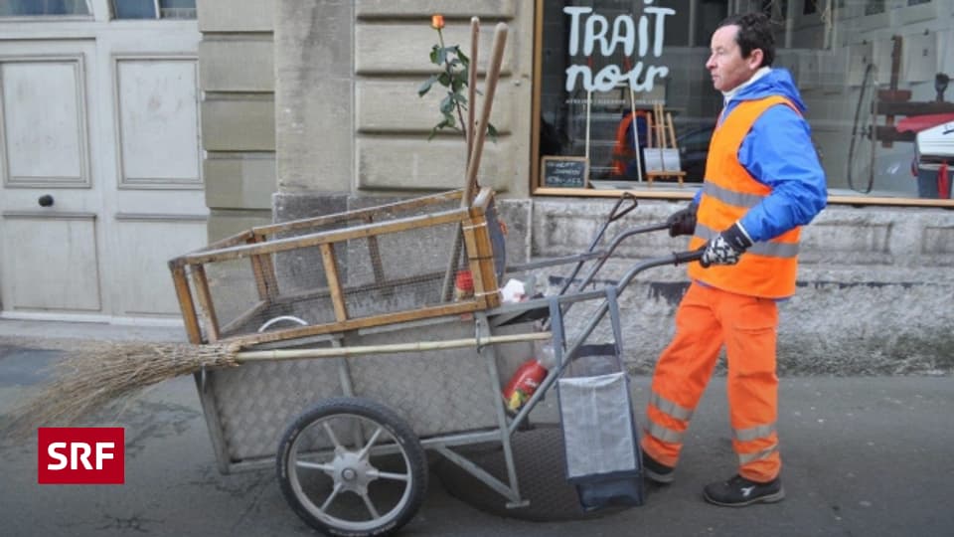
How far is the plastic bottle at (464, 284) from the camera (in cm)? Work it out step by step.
Edge pixels: (464, 268), (464, 300)
Actual size: about 11.9 cm
Size in the image = 300 - 268 = 32 px
Focal length: about 880 px
Distance = focal length * actual size / size in the image = 880 * 11.9 / 32 = 327.2 cm
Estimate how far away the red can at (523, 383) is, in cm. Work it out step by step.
Edge pixels: (541, 361), (506, 409)
Actual size: about 22.3 cm
Size in the image = sqrt((541 - 506)^2 + (409 - 361)^2) = 59 px
Distance = focal length * actual size / size in the image = 880 * 22.3 / 59 = 332.6 cm
